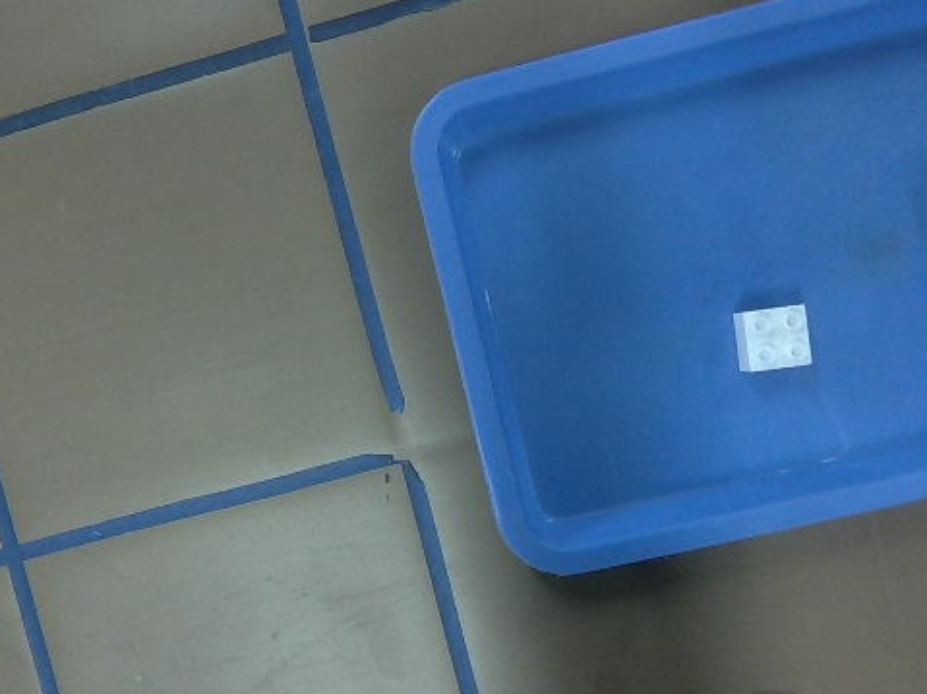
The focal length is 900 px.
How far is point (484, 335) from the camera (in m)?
0.496
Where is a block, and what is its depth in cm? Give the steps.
Location: (773, 335)
Edges: (738, 343), (807, 334)
Size in pixels = √((807 - 738)² + (343 - 334)²) = 70 px
Real size ≈ 3.6 cm
Depth = focal length · real size / size in pixels = 900 · 3.6 / 70 = 46.3 cm
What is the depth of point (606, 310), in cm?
49.7
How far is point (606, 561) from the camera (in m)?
0.475
